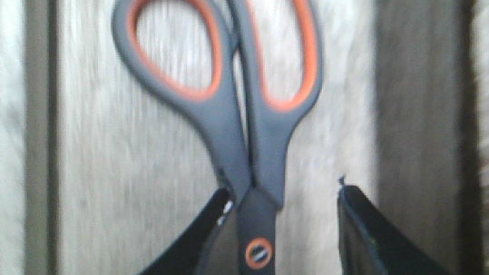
What's the approach distance from the fingertips to the scissors? Round it. Write numbers in words.
Answer: Six centimetres
Tell me if the tool tip is pointed at the scissors with no more than 1.5 centimetres of miss.
Answer: No
